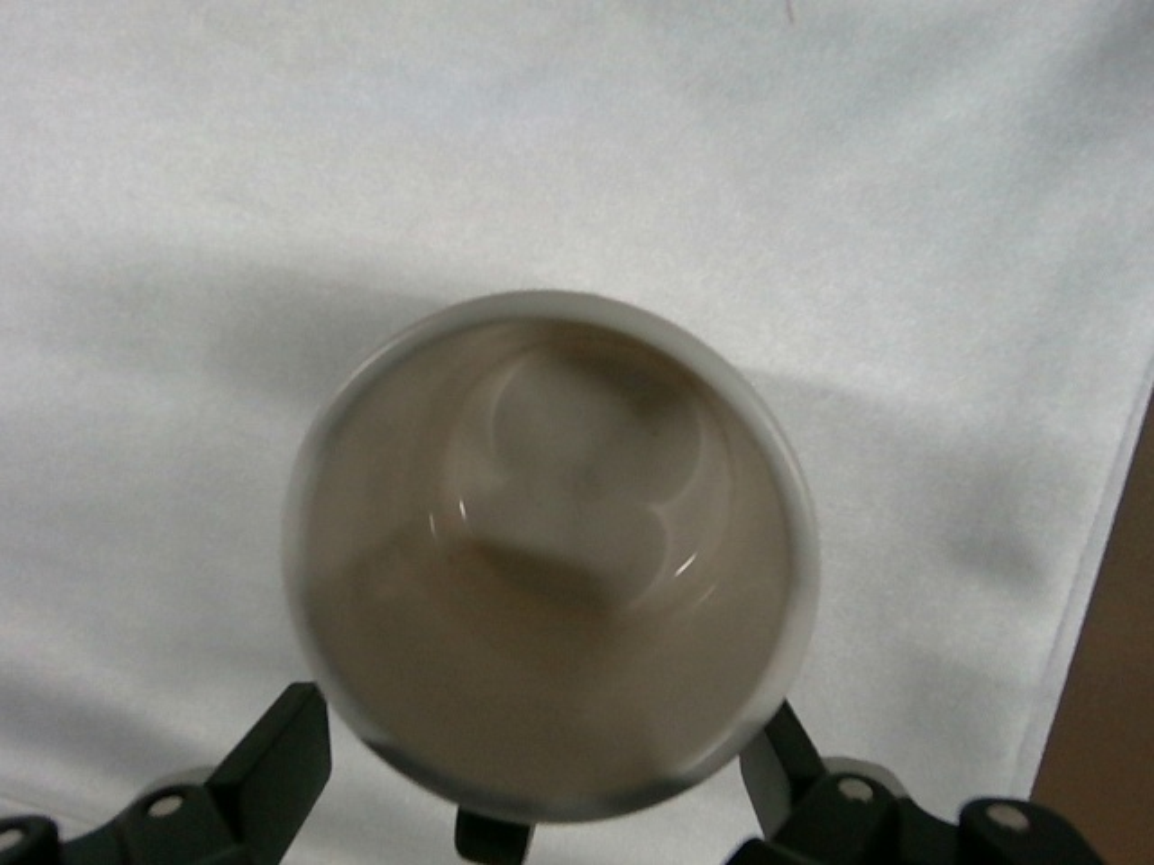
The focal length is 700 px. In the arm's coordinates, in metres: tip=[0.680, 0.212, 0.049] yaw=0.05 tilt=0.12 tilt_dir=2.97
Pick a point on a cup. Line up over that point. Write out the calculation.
Cup: pixel (550, 536)
Spot straight below the gripper: (535, 689)
Offset right in the image ≈ -0.001 m
Offset up in the image ≈ 0.029 m
Image right, in the arm's axes = (cos(yaw), sin(yaw)) = (cos(0.05), sin(0.05)) = (0.999, 0.050)
Image up, in the arm's axes = (-sin(yaw), cos(yaw)) = (-0.050, 0.999)
Move = offset right × image right + offset up × image up = -0.001 × (0.999, 0.050) + 0.029 × (-0.050, 0.999) = (-0.002, 0.029) m
New position = tip + move = (0.680, 0.212) + (-0.002, 0.029) = (0.678, 0.241) m
Distance to move = √((-0.002)² + 0.029²) = 0.029 m
Lined up before moving (within 0.02 m)? 0.029 ≥ 0.02, so no
